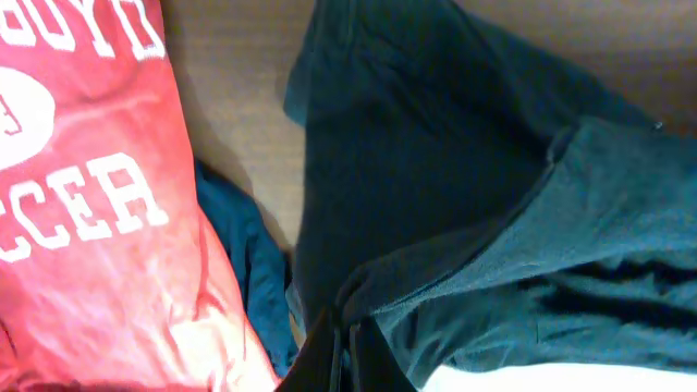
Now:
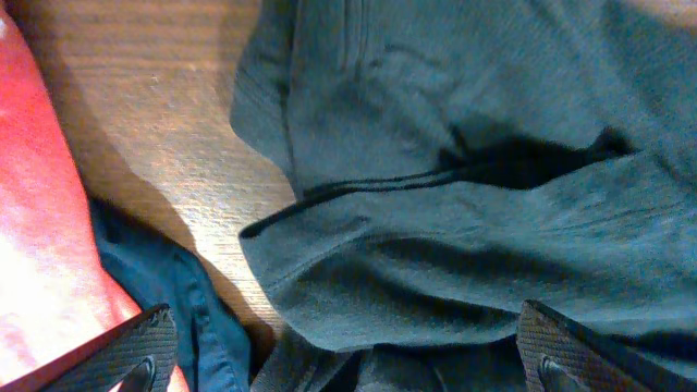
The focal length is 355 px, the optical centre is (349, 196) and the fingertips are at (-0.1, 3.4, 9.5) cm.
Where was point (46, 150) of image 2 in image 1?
[173, 123]
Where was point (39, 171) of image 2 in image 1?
[170, 135]
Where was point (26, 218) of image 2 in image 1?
[161, 161]
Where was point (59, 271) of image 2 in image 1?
[174, 199]
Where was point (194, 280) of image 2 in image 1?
[251, 215]
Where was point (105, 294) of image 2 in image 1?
[197, 217]
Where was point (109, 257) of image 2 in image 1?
[201, 194]
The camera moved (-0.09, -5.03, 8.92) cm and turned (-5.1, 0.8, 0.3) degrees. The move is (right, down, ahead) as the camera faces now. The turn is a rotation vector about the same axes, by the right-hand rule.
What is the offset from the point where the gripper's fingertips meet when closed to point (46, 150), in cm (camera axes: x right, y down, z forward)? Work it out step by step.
In image 1: (173, 123)
Lens distortion: small
With the camera's turn undone = (173, 123) rotated by (5.1, -0.8, -0.3) degrees = (162, 90)
Parallax in x = 162 - 46 = 116 px
Pixels from centre = 162 - 349 = -187 px
Depth = (focal length * move right - pixels from centre * move ahead) / parallax = (355 * (-0.09) - (-187) * 8.92) / 116 = (-31.95 - (-1668.04)) / 116 = 1636.09 / 116 = 14.1 cm
Right of the camera ~ -12.2 cm
Down from the camera ~ -1.9 cm
Offset = (right, down, depth) - fingertips = (-12.2, -1.9, 14.1) - (-0.1, 3.4, 9.5) = (-12.1, -5.3, 4.6) cm
Between the fingers? no
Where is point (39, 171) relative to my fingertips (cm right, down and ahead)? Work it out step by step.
In image 1: (170, 135)
Lens distortion: small
With the camera's turn undone = (170, 135) rotated by (5.1, -0.8, -0.3) degrees = (160, 102)
Parallax in x = 160 - 39 = 121 px
Pixels from centre = 160 - 349 = -189 px
Depth = (focal length * move right - pixels from centre * move ahead) / parallax = (355 * (-0.09) - (-189) * 8.92) / 121 = (-31.95 - (-1685.88)) / 121 = 1653.93 / 121 = 13.7 cm
Right of the camera = (x - centre x) * depth / focal length = (39 - 349) * 13.7 / 355 = -12.0 cm
Down from the camera = (y - centre y) * depth / focal length = (171 - 196) * 13.7 / 355 = -1.0 cm
Offset = (right, down, depth) - fingertips = (-12.0, -1.0, 13.7) - (-0.1, 3.4, 9.5) = (-11.9, -4.4, 4.2) cm
Between the fingers? no
